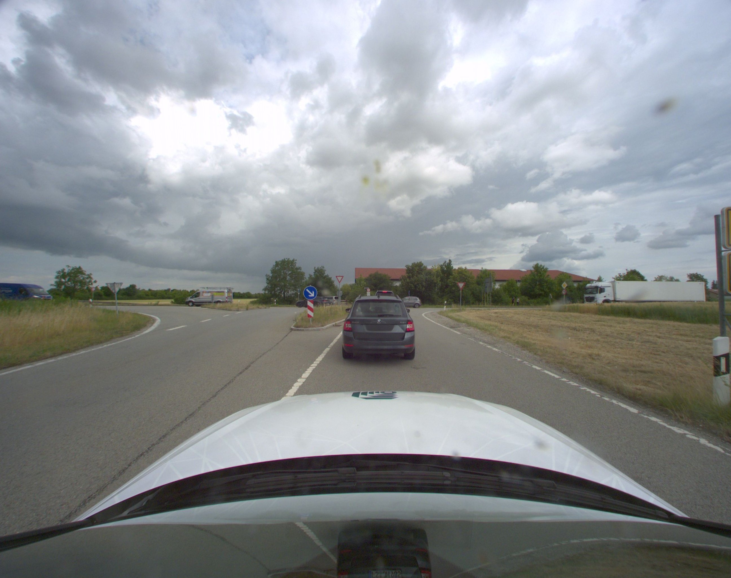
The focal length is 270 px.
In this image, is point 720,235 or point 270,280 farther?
point 270,280

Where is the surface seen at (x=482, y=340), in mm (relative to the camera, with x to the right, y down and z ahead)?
(3855, 1804, 9391)

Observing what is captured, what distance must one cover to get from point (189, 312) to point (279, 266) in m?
30.8

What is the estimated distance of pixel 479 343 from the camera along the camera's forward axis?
846cm

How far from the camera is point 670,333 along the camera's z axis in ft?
38.5

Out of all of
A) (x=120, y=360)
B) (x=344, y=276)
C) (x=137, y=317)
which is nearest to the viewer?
(x=120, y=360)

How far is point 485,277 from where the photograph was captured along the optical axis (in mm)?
55727

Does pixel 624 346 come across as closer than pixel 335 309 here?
Yes

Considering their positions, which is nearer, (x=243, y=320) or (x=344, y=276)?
(x=243, y=320)

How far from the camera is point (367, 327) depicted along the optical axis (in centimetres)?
569

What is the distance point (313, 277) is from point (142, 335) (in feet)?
181

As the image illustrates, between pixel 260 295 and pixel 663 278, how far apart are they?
5033 cm

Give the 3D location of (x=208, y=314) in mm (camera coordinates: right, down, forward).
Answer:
(-11800, 1949, 19957)

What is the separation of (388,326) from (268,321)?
10872 mm

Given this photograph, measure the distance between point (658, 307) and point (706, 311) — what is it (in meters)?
2.52

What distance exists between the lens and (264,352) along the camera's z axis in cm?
698

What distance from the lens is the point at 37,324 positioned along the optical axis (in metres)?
10.7

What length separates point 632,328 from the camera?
43.4 feet

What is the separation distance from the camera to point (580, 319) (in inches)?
699

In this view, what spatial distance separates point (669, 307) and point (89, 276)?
73.9m

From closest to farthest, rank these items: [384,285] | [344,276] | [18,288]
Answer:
[344,276], [18,288], [384,285]

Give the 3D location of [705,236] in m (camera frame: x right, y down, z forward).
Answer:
(5.11, -0.78, 4.18)

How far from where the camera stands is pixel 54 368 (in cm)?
574
